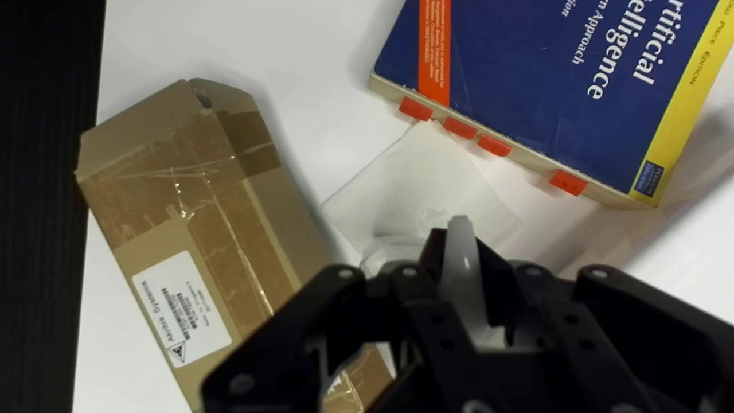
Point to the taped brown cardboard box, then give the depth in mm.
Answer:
(189, 195), 299 mm

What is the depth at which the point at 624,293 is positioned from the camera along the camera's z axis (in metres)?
0.113

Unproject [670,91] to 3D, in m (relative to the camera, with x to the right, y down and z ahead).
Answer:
(0.230, -0.089, 0.323)

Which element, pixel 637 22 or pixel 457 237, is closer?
pixel 457 237

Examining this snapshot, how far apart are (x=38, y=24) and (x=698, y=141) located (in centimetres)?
146.0

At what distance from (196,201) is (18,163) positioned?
1.177m

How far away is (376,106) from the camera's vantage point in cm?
36.0

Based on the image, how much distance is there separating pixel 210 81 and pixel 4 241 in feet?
3.931

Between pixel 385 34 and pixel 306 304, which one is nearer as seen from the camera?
pixel 306 304

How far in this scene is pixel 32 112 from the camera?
3.709 feet

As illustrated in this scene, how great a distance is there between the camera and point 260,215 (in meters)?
0.296

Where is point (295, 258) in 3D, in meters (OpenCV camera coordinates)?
(-0.054, 0.037, 0.302)

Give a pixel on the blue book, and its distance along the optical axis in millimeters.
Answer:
[533,92], 322 millimeters

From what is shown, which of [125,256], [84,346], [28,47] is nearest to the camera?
[125,256]

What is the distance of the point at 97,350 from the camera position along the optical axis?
35.3 centimetres

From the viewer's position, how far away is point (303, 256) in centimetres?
30.9

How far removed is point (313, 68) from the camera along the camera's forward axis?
0.358m

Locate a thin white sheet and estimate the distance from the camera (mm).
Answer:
[415,177], 362 mm

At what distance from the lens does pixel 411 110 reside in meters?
0.339

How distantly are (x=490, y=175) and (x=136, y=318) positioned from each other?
0.324 m
